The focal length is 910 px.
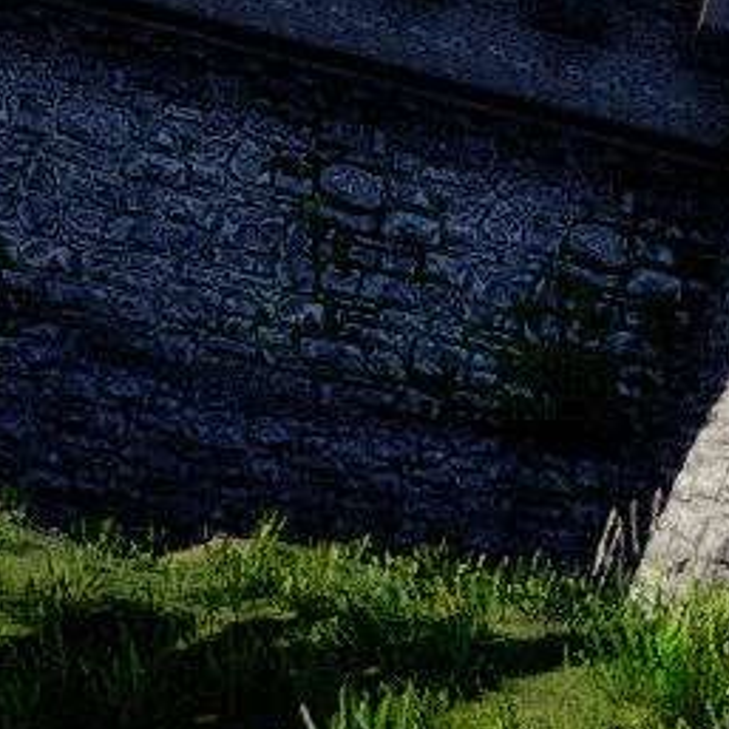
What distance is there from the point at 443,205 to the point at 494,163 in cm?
126

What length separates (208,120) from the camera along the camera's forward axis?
707 inches

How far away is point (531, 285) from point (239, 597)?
32.8 ft

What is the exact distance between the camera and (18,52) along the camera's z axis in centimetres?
1795

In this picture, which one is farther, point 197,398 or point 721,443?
point 197,398

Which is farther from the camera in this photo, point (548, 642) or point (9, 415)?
point (9, 415)

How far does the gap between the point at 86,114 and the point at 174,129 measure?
64.7 inches

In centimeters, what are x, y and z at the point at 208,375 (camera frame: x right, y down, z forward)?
(-305, 30, 1832)

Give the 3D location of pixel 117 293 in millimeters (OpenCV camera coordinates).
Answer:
(-4748, -1298, 18231)

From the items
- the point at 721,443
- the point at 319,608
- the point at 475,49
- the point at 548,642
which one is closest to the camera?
the point at 548,642

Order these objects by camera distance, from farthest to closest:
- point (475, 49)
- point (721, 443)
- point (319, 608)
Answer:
point (475, 49), point (721, 443), point (319, 608)

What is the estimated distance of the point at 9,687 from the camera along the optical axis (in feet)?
24.6

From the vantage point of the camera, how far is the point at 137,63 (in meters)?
17.8

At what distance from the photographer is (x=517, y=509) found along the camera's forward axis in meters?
17.9

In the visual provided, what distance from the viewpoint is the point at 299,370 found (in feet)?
60.0

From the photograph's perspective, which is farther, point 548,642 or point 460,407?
point 460,407

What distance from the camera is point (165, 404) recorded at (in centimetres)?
1778

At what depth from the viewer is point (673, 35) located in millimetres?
17233

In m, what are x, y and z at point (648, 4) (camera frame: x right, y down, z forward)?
(5.29, -6.59, 17.11)

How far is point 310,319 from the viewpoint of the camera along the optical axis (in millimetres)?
18213

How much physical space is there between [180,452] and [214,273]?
3545 millimetres

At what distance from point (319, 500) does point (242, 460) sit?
5.45 feet

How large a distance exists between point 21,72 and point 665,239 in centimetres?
1270
